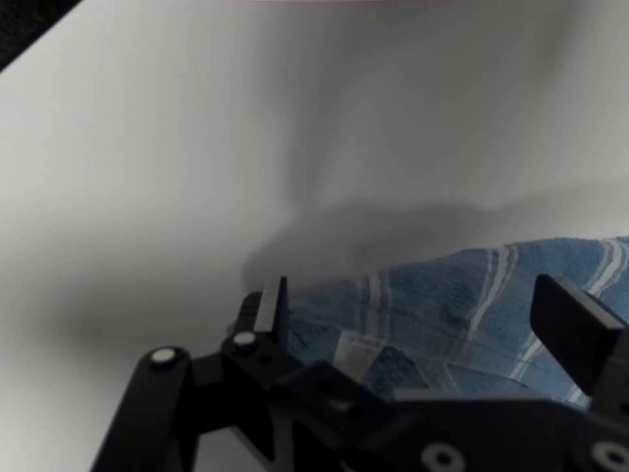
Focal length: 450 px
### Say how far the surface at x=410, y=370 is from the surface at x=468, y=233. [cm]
Somewhere around 7.0 cm.

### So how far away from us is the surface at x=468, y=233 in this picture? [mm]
It's roughly 211 mm from the lens.

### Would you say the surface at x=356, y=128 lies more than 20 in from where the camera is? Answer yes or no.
no

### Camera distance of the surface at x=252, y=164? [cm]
16.6 cm, roughly.

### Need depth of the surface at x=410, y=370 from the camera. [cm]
That's 21.0 cm.

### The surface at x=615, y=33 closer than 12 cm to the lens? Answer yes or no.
no

